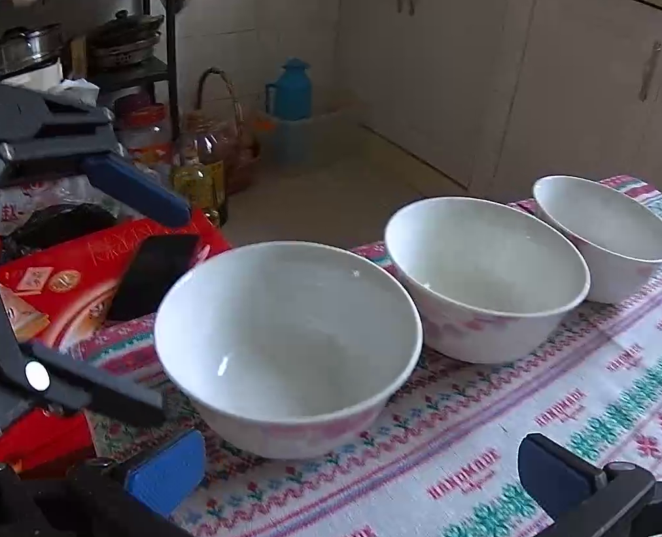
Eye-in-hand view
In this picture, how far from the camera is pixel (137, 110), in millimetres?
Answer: I'd say 1286 mm.
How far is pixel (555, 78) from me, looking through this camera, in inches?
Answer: The depth is 40.1 in.
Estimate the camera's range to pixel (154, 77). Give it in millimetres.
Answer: It's roughly 1217 mm from the lens.
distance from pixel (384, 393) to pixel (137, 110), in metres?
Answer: I get 1.359 m.
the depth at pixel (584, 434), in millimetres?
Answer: That's 212 mm.
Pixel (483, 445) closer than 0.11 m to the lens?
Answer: no
